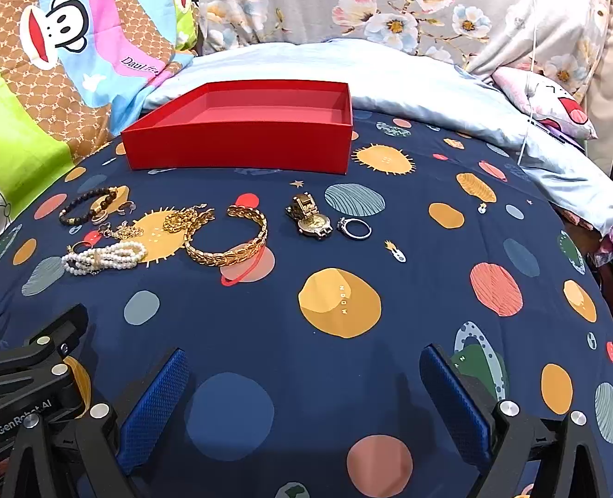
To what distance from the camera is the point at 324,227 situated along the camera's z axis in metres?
0.198

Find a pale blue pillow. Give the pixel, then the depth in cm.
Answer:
(464,97), 59.3 cm

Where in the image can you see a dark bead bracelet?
[87,203]

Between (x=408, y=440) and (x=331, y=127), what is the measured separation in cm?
22.9

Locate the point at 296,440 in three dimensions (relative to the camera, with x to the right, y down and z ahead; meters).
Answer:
(-0.004, 0.082, 0.103)

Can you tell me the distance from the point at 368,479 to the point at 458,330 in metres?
0.096

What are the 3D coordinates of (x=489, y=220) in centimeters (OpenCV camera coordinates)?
(17.1, -3.0, 22.8)

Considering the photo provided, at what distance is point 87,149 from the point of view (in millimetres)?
344

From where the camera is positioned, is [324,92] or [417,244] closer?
[417,244]

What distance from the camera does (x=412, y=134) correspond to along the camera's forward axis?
0.374 meters

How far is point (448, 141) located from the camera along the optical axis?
1.243ft

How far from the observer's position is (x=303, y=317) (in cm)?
15.0

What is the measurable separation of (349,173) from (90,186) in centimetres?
28.8

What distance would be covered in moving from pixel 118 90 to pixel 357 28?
3.189 feet

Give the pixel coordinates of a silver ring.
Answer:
(354, 228)

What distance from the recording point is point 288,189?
0.238m

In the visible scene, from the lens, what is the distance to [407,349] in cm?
13.7

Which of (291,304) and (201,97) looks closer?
(291,304)

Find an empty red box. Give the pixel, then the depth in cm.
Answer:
[238, 148], 25.0 cm

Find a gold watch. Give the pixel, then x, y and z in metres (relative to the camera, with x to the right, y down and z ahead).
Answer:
[311,220], at (0.003, -0.020, 0.202)

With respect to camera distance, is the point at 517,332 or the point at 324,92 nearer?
the point at 517,332

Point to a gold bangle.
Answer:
[229,241]

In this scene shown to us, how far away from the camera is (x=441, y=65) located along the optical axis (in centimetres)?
90.3
